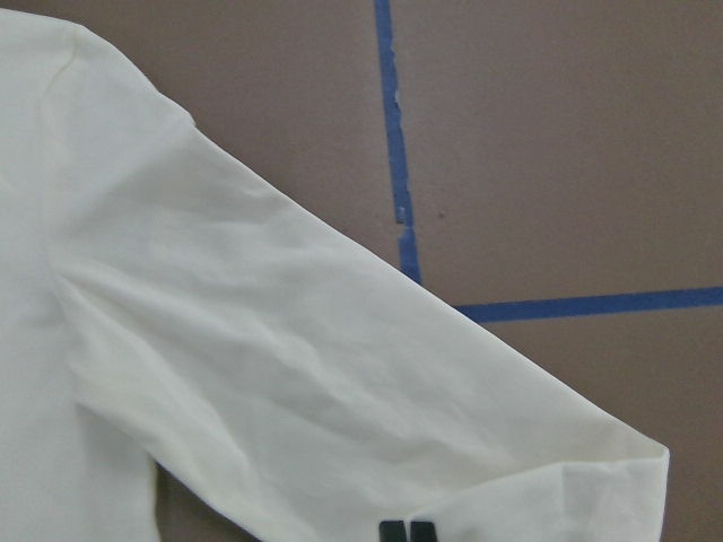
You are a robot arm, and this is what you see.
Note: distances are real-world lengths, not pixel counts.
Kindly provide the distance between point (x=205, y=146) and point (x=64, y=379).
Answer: 0.140 meters
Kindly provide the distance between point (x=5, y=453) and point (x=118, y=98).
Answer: 0.200 meters
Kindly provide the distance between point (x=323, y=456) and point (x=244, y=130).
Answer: 0.188 meters
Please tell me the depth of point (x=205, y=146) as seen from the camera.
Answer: 0.289 meters
